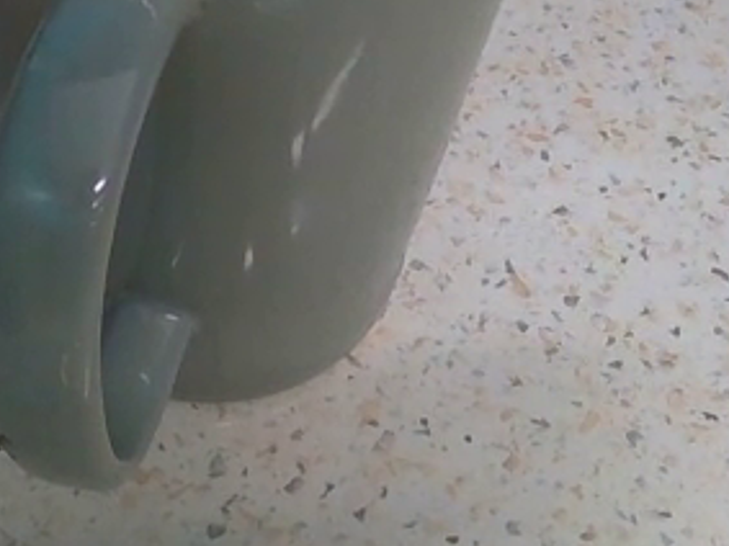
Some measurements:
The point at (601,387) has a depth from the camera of 20.3 centimeters.
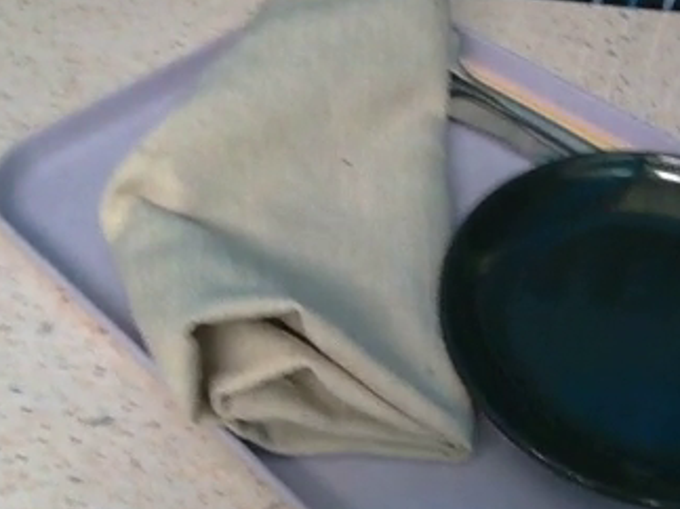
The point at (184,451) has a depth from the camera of 26.0 centimeters.
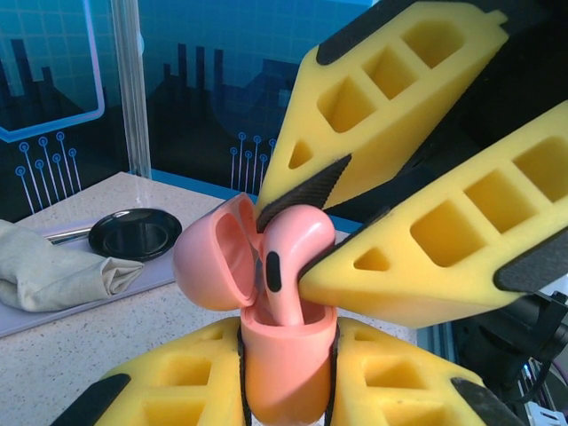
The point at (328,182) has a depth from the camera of 7.5 centimeters.
